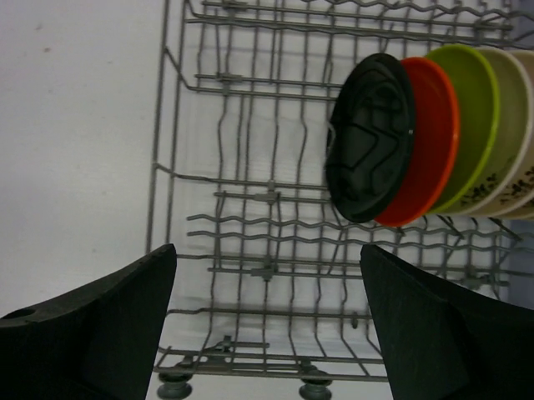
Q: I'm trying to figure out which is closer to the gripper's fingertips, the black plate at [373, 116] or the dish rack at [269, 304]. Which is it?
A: the black plate
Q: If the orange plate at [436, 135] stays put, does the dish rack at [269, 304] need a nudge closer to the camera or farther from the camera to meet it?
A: closer
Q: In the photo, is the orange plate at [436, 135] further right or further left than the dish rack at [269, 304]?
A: right
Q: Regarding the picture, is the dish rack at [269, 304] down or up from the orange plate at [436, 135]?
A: down
